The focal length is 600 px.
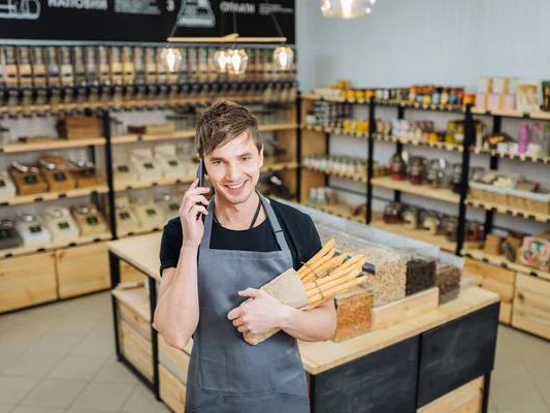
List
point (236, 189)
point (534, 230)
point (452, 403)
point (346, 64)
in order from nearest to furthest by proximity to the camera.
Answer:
point (236, 189)
point (452, 403)
point (534, 230)
point (346, 64)

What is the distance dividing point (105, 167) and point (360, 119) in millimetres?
2635

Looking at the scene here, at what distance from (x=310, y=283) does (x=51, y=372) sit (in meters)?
2.98

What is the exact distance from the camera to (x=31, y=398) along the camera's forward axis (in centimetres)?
378

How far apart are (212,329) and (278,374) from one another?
0.25m

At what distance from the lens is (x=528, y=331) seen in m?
4.57

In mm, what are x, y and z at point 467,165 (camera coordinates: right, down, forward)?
(1593, -336, 4930)

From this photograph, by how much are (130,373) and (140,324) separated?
456 mm

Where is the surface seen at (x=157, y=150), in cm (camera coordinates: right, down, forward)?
(-116, -56, 596)

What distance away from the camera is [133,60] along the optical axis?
17.7 ft

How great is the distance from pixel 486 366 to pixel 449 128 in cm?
252

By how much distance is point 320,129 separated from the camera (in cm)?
629

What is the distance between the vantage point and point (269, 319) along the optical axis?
5.39ft

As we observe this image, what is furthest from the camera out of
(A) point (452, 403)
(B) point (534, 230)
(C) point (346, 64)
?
(C) point (346, 64)

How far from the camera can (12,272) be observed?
4997 millimetres

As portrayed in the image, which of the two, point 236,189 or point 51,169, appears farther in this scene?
point 51,169

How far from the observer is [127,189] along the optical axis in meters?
5.70

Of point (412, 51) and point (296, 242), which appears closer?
point (296, 242)

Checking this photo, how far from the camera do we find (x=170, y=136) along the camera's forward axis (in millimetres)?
5740

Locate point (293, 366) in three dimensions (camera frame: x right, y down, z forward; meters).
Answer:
(0.06, 0.49, 1.85)

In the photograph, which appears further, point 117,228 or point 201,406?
point 117,228

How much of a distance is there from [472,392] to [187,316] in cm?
221

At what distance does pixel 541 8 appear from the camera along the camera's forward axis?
4655 millimetres
